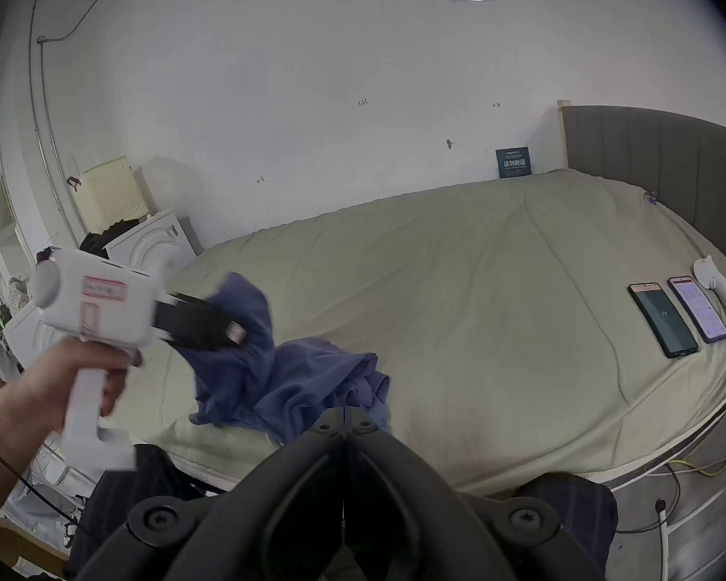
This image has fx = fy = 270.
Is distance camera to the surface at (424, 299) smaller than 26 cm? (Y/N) N
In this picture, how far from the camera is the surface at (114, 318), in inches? About 5.4 in
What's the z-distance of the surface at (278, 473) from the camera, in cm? About 6.1 cm
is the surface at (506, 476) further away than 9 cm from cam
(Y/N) Y
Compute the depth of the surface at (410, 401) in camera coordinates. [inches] About 11.6 in
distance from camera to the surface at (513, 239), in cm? About 53.3 cm
